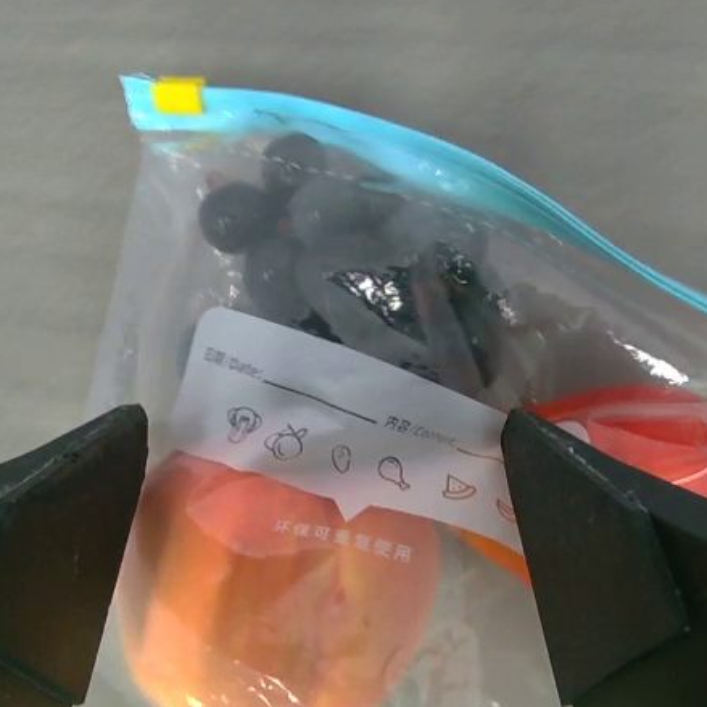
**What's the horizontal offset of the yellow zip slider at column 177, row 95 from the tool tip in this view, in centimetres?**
left: 4.4 centimetres

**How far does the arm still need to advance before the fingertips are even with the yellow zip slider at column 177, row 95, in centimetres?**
around 9.7 centimetres

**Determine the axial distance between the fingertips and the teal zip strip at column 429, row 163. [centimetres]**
around 6.4 centimetres

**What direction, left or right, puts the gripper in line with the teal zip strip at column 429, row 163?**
right

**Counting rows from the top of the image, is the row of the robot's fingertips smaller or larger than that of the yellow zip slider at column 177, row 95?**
larger

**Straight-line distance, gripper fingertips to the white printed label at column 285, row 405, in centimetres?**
around 1.8 centimetres

